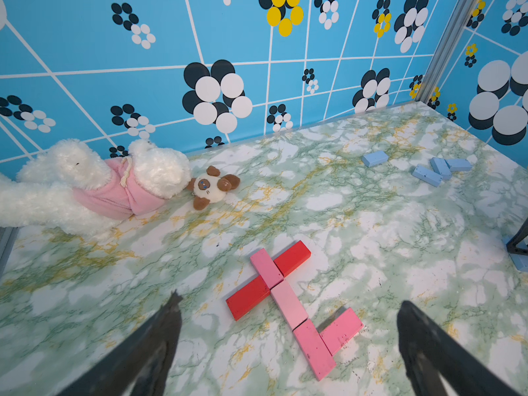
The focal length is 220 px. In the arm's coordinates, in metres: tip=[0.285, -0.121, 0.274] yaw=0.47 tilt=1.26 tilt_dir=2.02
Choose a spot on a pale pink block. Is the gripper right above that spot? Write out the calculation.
Pale pink block: pixel (289, 303)
Going straight down, the gripper lands at: (275, 388)
Offset right in the image ≈ 0.018 m
Offset up in the image ≈ 0.092 m
Image right, in the arm's axes = (cos(yaw), sin(yaw)) = (cos(0.47), sin(0.47)) = (0.892, 0.453)
Image up, in the arm's axes = (-sin(yaw), cos(yaw)) = (-0.453, 0.892)
Move = offset right × image right + offset up × image up = 0.018 × (0.892, 0.453) + 0.092 × (-0.453, 0.892) = (-0.026, 0.090) m
Target = tip + move = (0.285, -0.121) + (-0.026, 0.090) = (0.259, -0.031) m
Distance to move = √((-0.026)² + 0.090²) = 0.094 m
Lined up (within 0.02 m)? 0.094 ≥ 0.02, so no
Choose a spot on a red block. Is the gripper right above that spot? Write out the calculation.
Red block: pixel (245, 299)
Going straight down, the gripper lands at: (275, 388)
Offset right in the image ≈ -0.049 m
Offset up in the image ≈ 0.096 m
Image right, in the arm's axes = (cos(yaw), sin(yaw)) = (cos(0.47), sin(0.47)) = (0.892, 0.453)
Image up, in the arm's axes = (-sin(yaw), cos(yaw)) = (-0.453, 0.892)
Move = offset right × image right + offset up × image up = -0.049 × (0.892, 0.453) + 0.096 × (-0.453, 0.892) = (-0.087, 0.063) m
Target = tip + move = (0.285, -0.121) + (-0.087, 0.063) = (0.198, -0.058) m
Distance to move = √((-0.087)² + 0.063²) = 0.107 m
Lined up (within 0.02 m)? 0.107 ≥ 0.02, so no
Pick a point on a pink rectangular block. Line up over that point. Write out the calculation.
Pink rectangular block: pixel (262, 262)
Going straight down, the gripper lands at: (275, 388)
Offset right in the image ≈ -0.025 m
Offset up in the image ≈ 0.153 m
Image right, in the arm's axes = (cos(yaw), sin(yaw)) = (cos(0.47), sin(0.47)) = (0.892, 0.453)
Image up, in the arm's axes = (-sin(yaw), cos(yaw)) = (-0.453, 0.892)
Move = offset right × image right + offset up × image up = -0.025 × (0.892, 0.453) + 0.153 × (-0.453, 0.892) = (-0.092, 0.125) m
Target = tip + move = (0.285, -0.121) + (-0.092, 0.125) = (0.193, 0.004) m
Distance to move = √((-0.092)² + 0.125²) = 0.155 m
Lined up before the move (within 0.02 m)? 0.155 ≥ 0.02, so no
